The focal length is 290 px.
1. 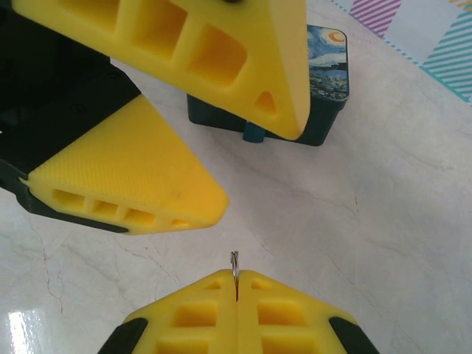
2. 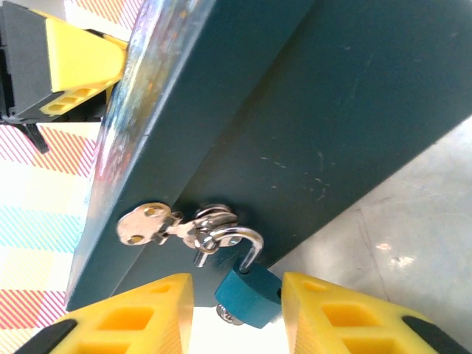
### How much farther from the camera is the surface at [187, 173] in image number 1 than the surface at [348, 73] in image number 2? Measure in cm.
4.9 cm

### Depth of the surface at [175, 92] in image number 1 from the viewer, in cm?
38.4 cm

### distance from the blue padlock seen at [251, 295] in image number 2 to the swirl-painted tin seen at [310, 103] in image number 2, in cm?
7.0 cm

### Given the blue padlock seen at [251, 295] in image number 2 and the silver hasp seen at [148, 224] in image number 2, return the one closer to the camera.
The silver hasp

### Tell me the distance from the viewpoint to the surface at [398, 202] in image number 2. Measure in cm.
8.8 cm

